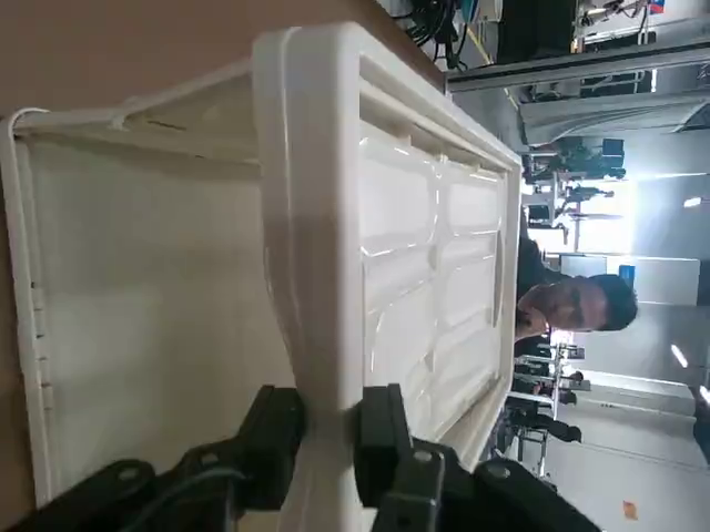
- What's the camera depth reading for the person @ (577, 305)?
- 49.1 inches.
- Report the point-to-point distance between the spot at pixel (636, 420) and the person @ (577, 305).
- 249.0 inches.
- Depth to the spot at pixel (206, 180), please.
- 14.3 inches.
